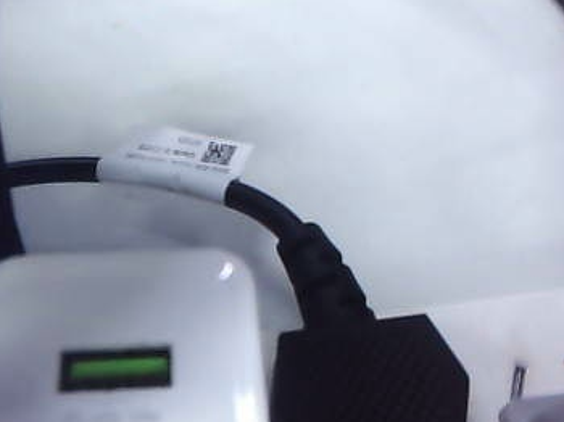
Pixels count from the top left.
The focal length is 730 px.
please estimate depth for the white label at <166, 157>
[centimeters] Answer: 18.5 centimeters
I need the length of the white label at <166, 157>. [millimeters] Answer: 33 millimeters
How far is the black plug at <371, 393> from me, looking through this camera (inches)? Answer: 5.2 inches
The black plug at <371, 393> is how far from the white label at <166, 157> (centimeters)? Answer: 7.8 centimeters
